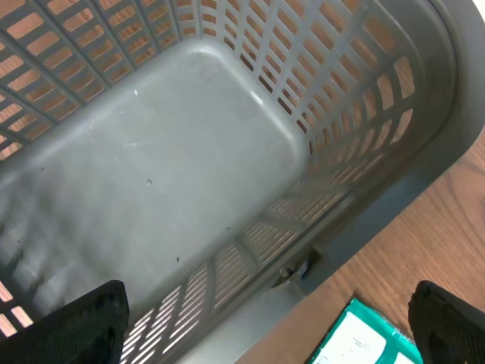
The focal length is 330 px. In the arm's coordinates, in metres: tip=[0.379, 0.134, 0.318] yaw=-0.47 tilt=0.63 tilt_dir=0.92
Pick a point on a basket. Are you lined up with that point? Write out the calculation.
Basket: pixel (427, 120)
Going straight down, the gripper lands at: (233, 251)
Gap right in the picture ≈ 0.111 m
Gap up in the picture ≈ 0.089 m
Picture right, in the arm's axes = (cos(yaw), sin(yaw)) = (cos(-0.47), sin(-0.47)) = (0.892, -0.453)
Picture up, in the arm's axes = (-sin(yaw), cos(yaw)) = (0.453, 0.892)
Move = gap right × picture right + gap up × picture up = 0.111 × (0.892, -0.453) + 0.089 × (0.453, 0.892) = (0.139, 0.029) m
Target = tip + move = (0.379, 0.134) + (0.139, 0.029) = (0.518, 0.163) m
Length of the move = √(0.139² + 0.029²) = 0.142 m
Lined up (within 0.02 m)? 0.142 ≥ 0.02, so no
